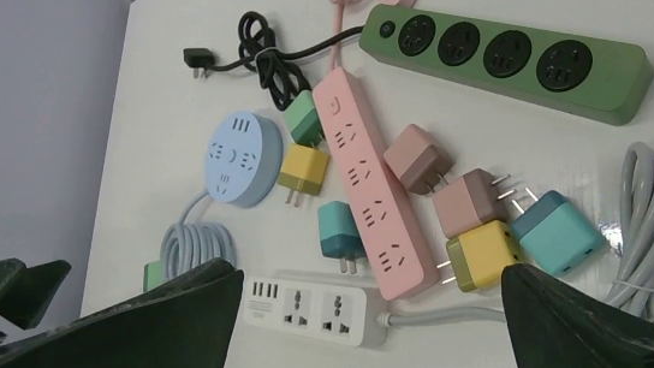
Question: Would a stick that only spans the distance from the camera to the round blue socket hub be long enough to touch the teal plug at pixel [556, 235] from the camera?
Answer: yes

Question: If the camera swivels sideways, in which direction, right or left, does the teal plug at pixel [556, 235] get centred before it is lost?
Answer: right

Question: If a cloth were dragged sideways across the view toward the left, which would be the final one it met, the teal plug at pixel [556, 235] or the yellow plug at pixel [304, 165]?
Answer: the yellow plug

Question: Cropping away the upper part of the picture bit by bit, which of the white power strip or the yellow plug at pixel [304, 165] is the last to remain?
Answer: the white power strip

